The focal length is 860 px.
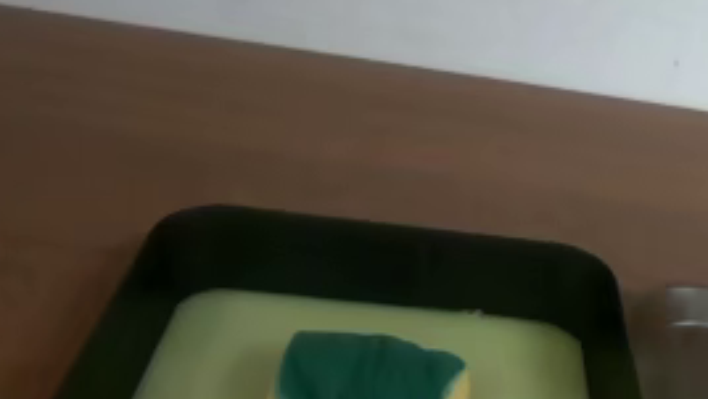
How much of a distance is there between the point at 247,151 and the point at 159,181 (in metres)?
0.055

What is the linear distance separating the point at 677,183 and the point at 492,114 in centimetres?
13.3

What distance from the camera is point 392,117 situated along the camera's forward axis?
556 mm

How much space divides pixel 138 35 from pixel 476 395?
401 mm

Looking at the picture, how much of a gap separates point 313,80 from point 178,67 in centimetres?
8.5

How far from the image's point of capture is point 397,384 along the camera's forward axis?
0.977 feet

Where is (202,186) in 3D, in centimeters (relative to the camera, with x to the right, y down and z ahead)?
(-7.6, -0.7, 47.2)

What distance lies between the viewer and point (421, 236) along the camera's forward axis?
37.1cm

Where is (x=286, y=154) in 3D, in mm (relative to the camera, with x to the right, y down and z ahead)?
(-36, -25, 506)

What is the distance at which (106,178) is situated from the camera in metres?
0.471

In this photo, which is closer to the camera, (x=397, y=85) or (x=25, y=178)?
(x=25, y=178)

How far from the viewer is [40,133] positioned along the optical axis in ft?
1.664

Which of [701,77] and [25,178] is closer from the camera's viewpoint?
[25,178]

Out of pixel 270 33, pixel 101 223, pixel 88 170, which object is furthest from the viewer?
pixel 270 33

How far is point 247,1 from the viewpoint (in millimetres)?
632

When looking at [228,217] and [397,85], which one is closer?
[228,217]

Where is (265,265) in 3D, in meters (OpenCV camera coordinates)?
(-0.036, 0.028, 0.383)

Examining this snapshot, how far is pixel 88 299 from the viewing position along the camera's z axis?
0.388 m

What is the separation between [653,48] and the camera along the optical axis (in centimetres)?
59.3

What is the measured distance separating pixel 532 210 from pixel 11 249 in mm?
252

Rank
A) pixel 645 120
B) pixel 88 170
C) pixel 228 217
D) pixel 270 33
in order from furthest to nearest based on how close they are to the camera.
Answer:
pixel 270 33 → pixel 645 120 → pixel 88 170 → pixel 228 217

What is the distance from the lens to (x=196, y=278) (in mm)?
383

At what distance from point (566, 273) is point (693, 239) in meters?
0.131
